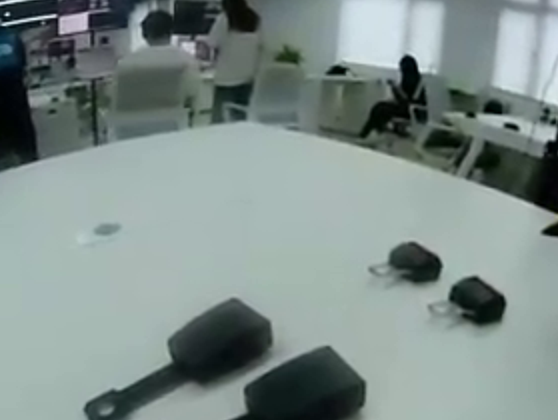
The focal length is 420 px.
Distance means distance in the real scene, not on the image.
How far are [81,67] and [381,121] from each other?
123.55 inches

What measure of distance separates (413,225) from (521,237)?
187mm

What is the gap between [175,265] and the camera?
1.565ft

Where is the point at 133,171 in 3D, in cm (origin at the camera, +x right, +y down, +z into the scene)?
(-31.2, -9.2, 87.7)

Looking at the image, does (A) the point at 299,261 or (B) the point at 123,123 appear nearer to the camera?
(A) the point at 299,261

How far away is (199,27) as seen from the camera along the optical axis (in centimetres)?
424.2

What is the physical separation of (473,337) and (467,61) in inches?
178.29

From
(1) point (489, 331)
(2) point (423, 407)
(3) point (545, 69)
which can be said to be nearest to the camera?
(2) point (423, 407)

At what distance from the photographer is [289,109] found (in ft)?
13.108

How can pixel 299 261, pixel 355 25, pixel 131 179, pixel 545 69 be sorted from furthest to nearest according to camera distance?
pixel 355 25
pixel 545 69
pixel 131 179
pixel 299 261

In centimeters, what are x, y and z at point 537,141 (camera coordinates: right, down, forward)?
(114.8, -36.2, 166.0)

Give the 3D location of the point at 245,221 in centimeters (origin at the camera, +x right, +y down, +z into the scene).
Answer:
(-4.9, 1.6, 60.9)

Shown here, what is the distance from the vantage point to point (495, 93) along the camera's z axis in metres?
3.808

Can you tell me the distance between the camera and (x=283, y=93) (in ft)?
12.884

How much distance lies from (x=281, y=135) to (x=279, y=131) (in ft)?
0.192

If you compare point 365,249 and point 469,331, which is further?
point 365,249

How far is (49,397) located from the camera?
0.271 metres

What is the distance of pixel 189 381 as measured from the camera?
298 millimetres

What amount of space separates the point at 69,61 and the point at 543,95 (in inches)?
173.39

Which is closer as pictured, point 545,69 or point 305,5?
point 545,69

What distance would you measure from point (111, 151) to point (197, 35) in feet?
11.843

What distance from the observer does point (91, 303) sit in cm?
39.8

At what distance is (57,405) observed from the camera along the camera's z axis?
10.39 inches
